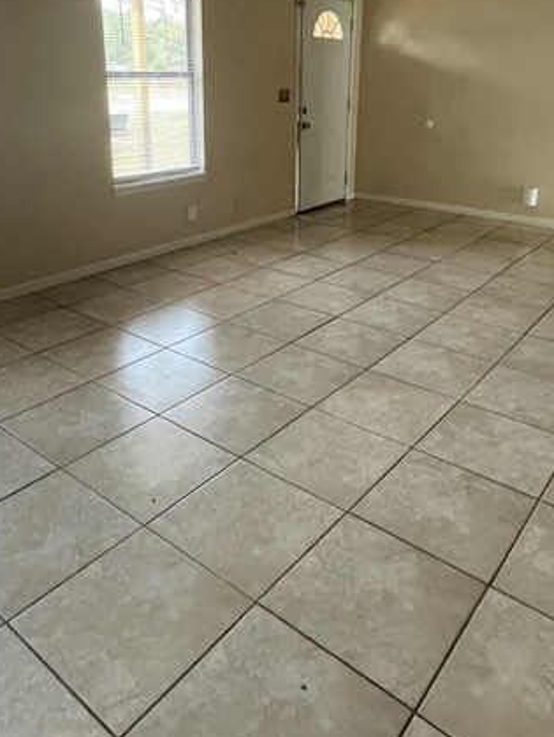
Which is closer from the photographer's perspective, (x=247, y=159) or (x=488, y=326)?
(x=488, y=326)

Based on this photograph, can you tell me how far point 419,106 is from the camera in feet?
18.6

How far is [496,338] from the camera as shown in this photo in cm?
327

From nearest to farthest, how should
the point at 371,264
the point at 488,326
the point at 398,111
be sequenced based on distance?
the point at 488,326 < the point at 371,264 < the point at 398,111

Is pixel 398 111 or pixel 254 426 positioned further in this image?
pixel 398 111

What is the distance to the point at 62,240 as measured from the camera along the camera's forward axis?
3900 millimetres

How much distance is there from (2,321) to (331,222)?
3219 millimetres

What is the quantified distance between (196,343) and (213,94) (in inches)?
95.0

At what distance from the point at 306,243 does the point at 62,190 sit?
2.04 m

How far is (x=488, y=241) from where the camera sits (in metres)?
5.02

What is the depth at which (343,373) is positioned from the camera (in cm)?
291

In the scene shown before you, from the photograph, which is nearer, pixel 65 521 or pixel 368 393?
pixel 65 521

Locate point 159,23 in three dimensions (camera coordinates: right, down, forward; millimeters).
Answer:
(-859, -2519, 3938)

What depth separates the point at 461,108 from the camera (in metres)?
5.45

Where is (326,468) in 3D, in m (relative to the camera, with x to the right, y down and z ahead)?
(0.17, 0.33, 2.29)

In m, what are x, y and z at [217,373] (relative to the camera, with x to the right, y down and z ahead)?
(-0.29, -0.01, 2.91)

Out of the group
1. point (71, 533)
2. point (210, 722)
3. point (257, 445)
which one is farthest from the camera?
point (257, 445)

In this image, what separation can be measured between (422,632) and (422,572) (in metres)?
0.20

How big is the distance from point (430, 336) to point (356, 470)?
49.8 inches

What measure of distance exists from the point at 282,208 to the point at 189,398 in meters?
3.38

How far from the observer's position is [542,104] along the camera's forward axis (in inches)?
197

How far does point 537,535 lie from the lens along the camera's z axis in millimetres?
2018

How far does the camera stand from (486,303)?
3732 mm
